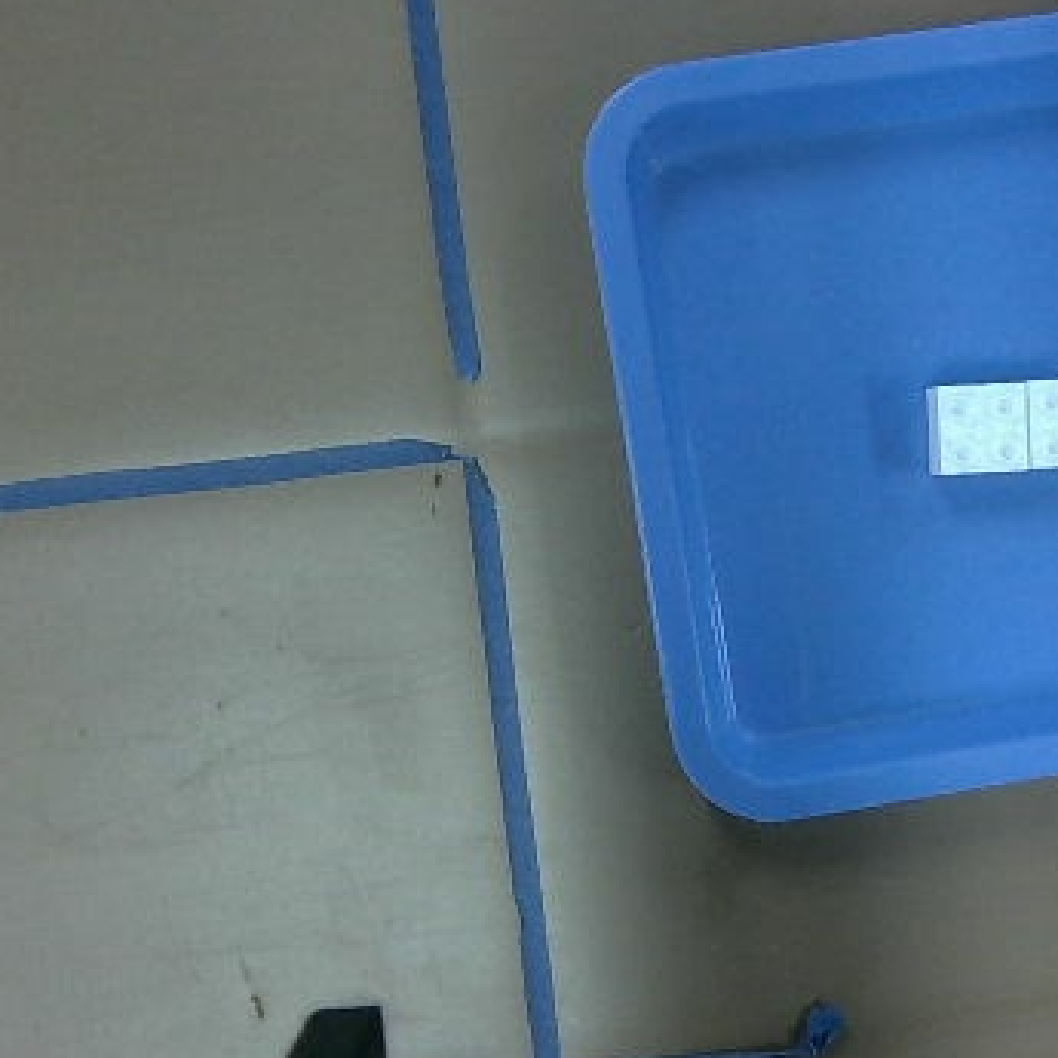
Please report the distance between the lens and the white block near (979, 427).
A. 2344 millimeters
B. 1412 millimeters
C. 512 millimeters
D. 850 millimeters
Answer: C
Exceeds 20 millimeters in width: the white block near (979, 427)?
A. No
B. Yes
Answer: B
